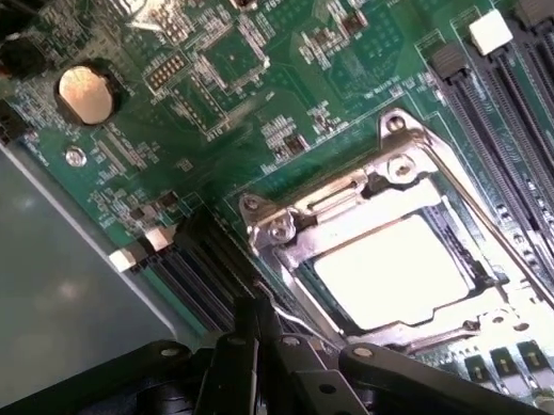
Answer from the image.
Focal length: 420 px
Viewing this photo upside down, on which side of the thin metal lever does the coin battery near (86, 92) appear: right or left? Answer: right
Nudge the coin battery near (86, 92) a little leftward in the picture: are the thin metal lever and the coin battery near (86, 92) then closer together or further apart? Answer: further apart
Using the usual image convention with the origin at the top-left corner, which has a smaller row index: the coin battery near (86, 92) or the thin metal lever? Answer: the coin battery
